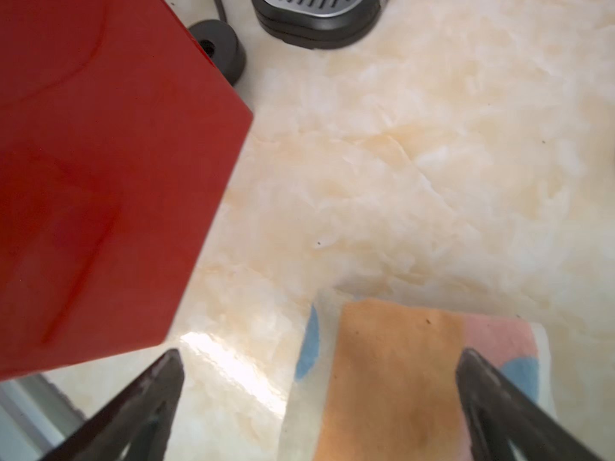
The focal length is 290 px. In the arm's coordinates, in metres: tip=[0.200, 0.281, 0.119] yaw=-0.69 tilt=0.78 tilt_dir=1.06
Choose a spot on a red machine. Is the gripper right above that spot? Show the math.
Red machine: at (84, 122)
Spot straight below the gripper: (340, 346)
Gap right in the picture ~ -0.100 m
Gap up in the picture ~ 0.087 m
Picture right, in the arm's axes = (cos(yaw), sin(yaw)) = (cos(-0.69), sin(-0.69)) = (0.771, -0.637)
Picture up, in the arm's axes = (-sin(yaw), cos(yaw)) = (0.637, 0.771)
Move = gap right * picture right + gap up * picture up = -0.100 * (0.771, -0.637) + 0.087 * (0.637, 0.771) = (-0.022, 0.131) m
Target = tip + move = (0.200, 0.281) + (-0.022, 0.131) = (0.178, 0.412) m
Distance to move = sqrt((-0.022)**2 + 0.131**2) = 0.133 m
Lined up (within 0.02 m)? 0.133 >= 0.02, so no
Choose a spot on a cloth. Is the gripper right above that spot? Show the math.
Cloth: at (373, 410)
Spot straight below the gripper: (340, 346)
Gap right in the picture ~ 0.015 m
Gap up in the picture ~ -0.025 m
Picture right, in the arm's axes = (cos(yaw), sin(yaw)) = (cos(-0.69), sin(-0.69)) = (0.771, -0.637)
Picture up, in the arm's axes = (-sin(yaw), cos(yaw)) = (0.637, 0.771)
Move = gap right * picture right + gap up * picture up = 0.015 * (0.771, -0.637) + (-0.025) * (0.637, 0.771) = (-0.004, -0.029) m
Target = tip + move = (0.200, 0.281) + (-0.004, -0.029) = (0.196, 0.252) m
Distance to move = sqrt((-0.004)**2 + (-0.029)**2) = 0.029 m
Lined up (within 0.02 m)? 0.029 >= 0.02, so no
